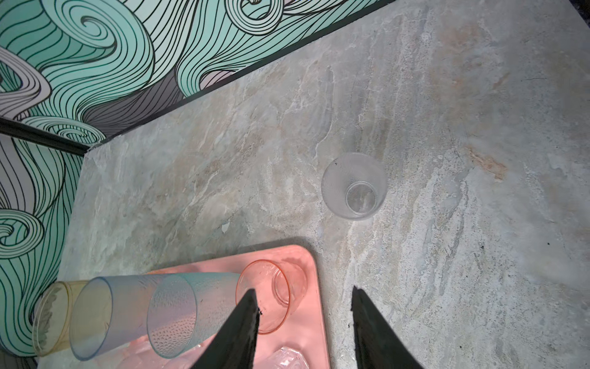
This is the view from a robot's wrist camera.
<question>What's the distance between the gripper's fingertips and the tray @ (308, 260)?
(A) 0.220 meters (B) 0.458 meters (C) 0.956 meters (D) 1.993 meters</question>
<answer>(A)</answer>
